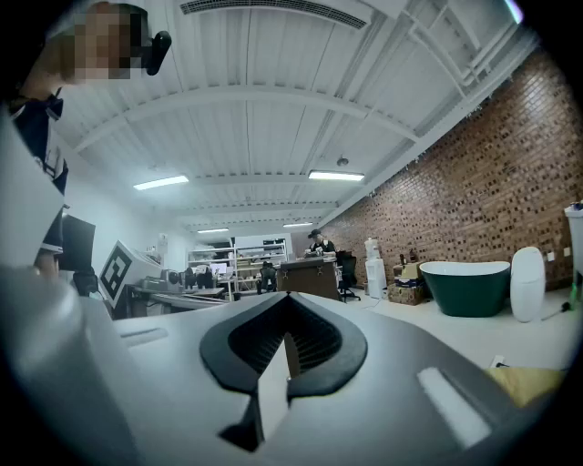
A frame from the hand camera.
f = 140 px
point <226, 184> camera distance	2.68 meters
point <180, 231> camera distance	4.04 meters
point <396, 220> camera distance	2.43 meters
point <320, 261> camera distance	0.86 meters
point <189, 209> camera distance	3.79 meters
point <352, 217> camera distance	3.92 meters
